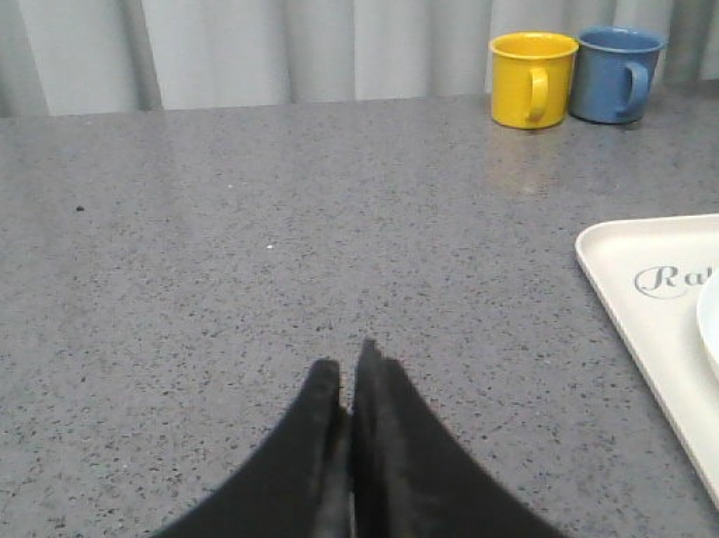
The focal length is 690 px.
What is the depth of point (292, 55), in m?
0.70
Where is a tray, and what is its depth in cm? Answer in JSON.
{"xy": [646, 268], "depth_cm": 42.4}
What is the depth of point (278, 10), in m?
0.67
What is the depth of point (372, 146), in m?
0.61
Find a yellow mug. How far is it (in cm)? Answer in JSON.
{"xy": [531, 59], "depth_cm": 58.3}
